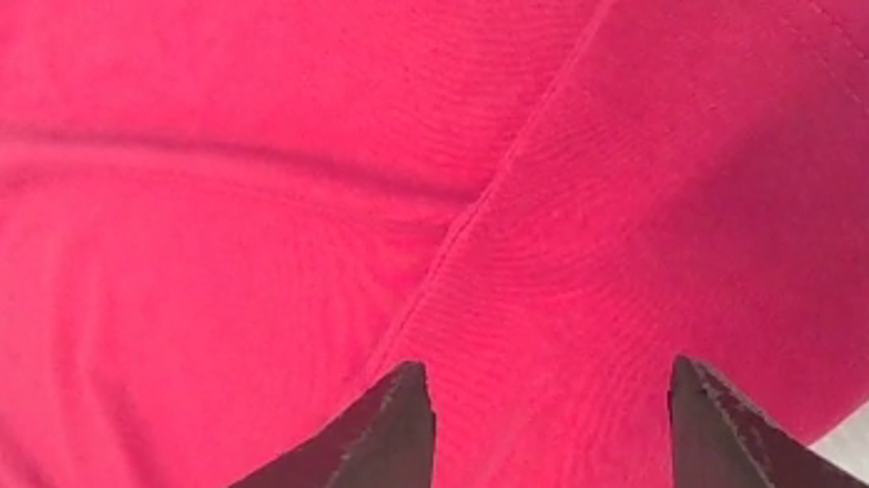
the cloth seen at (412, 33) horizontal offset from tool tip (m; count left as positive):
0.04
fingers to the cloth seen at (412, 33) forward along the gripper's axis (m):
0.13
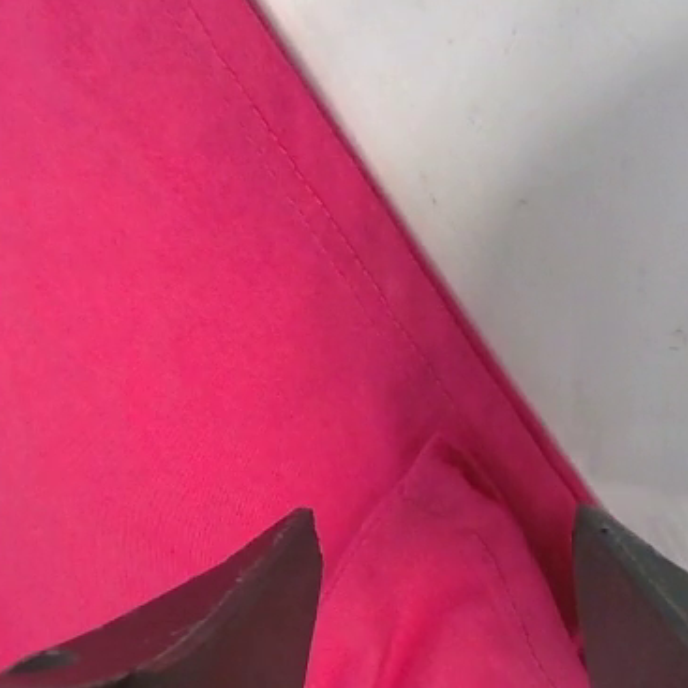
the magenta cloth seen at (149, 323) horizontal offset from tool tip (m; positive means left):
0.08
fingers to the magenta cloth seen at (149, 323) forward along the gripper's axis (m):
0.07
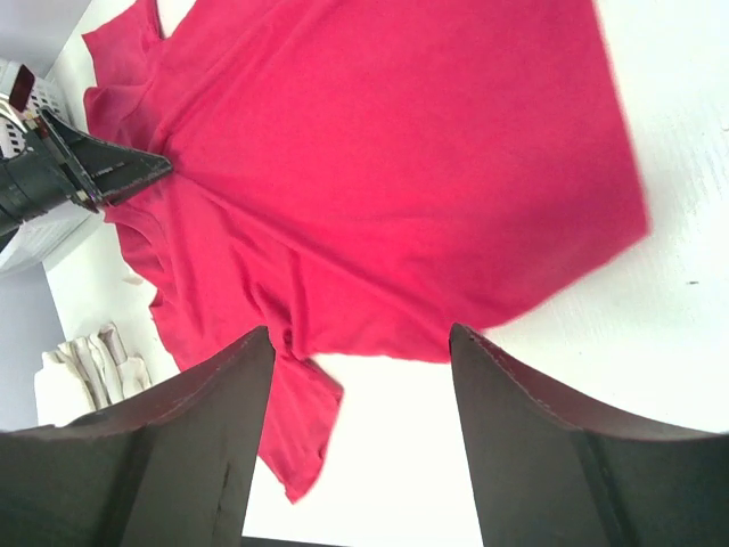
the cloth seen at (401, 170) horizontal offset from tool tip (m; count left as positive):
-0.03
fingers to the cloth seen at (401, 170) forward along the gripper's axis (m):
0.20
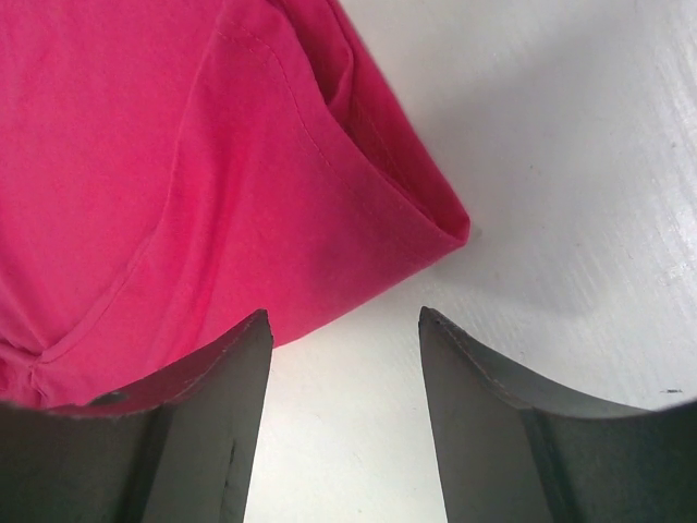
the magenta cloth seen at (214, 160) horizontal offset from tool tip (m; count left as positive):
0.06
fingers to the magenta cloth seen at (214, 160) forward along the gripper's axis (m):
0.07
